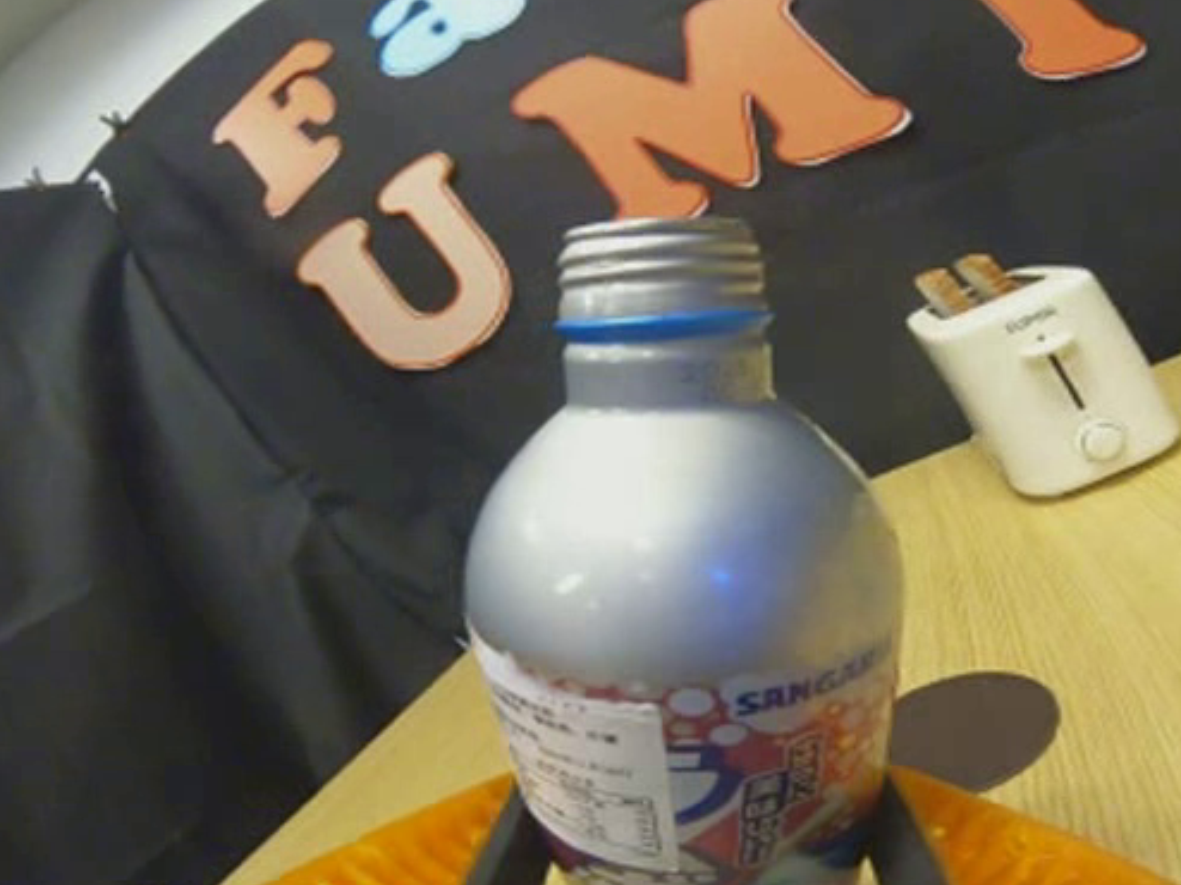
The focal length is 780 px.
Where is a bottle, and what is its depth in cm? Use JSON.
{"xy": [689, 582], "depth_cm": 9.3}
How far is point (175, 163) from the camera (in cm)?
106.9
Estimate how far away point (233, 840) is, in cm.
99.5
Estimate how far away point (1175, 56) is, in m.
0.571
